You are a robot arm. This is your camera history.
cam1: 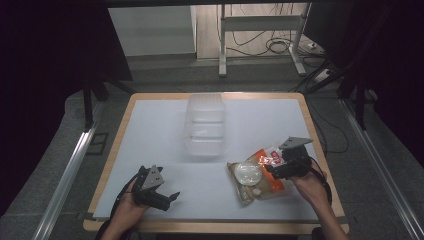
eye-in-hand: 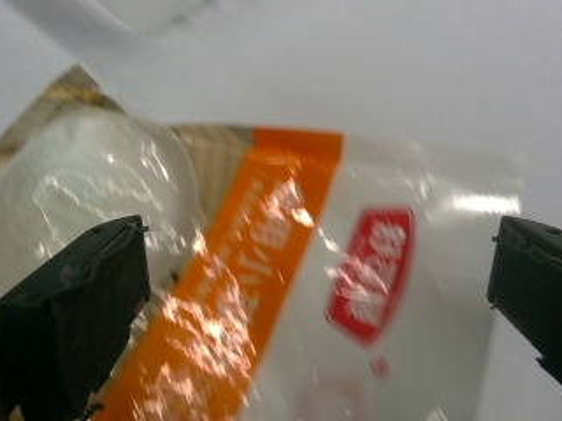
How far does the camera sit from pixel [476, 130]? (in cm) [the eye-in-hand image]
20.7 centimetres
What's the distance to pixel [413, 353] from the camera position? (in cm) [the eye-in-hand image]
15.2 centimetres
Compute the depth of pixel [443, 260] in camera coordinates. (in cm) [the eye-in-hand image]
17.2 centimetres
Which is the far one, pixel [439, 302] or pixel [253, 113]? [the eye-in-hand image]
pixel [253, 113]
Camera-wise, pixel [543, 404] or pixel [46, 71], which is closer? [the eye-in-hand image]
pixel [543, 404]
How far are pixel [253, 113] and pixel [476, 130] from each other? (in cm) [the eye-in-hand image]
12.2 centimetres
